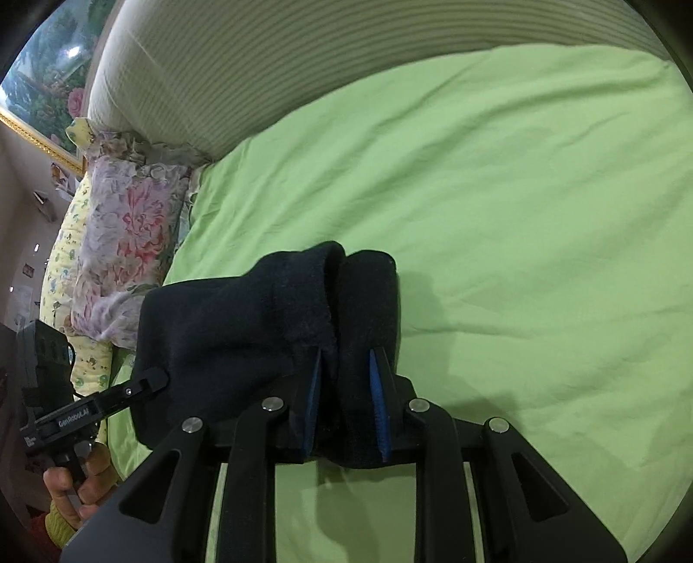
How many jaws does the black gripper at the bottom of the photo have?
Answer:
Two jaws
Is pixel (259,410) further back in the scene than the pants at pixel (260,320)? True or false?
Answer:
false
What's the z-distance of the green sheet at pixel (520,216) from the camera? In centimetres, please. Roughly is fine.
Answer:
13
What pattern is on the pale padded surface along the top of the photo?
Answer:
It has a pattern of thin stripes.
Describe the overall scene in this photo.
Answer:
A black gripper reaches toward a folded dark cloth item lying on a light green sheet. A pale striped padded surface runs along the top, with a floral pillow and part of a gold-framed picture at the left. Someone's fingers are visible at the lower left, by a black device.
